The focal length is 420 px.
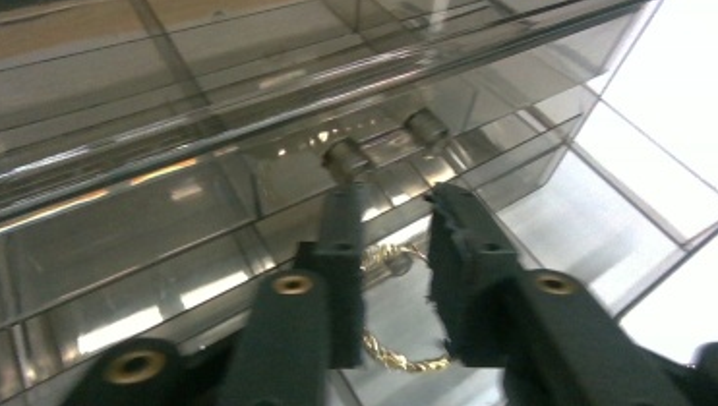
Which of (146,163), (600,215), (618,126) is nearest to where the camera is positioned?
(146,163)

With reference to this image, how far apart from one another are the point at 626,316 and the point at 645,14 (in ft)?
0.40

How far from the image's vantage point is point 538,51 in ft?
0.42

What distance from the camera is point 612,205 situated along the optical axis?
22.2 centimetres

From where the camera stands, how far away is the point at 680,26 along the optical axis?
351 millimetres

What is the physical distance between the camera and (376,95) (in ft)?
0.33

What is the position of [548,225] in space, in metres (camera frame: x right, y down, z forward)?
(0.095, 0.011, 0.210)

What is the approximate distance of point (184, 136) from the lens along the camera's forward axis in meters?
0.09

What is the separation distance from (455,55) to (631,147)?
197 millimetres

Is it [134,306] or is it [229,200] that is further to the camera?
[134,306]

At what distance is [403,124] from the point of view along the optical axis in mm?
114

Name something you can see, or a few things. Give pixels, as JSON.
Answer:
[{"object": "gold chain", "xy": [393, 358]}]

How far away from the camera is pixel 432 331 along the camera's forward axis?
0.17 metres

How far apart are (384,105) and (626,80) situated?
26.9 cm

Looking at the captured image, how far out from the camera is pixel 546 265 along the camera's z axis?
0.641 feet

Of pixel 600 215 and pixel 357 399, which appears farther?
pixel 600 215

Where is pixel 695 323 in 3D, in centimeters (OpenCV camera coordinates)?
(14.8, 5.3, 18.4)
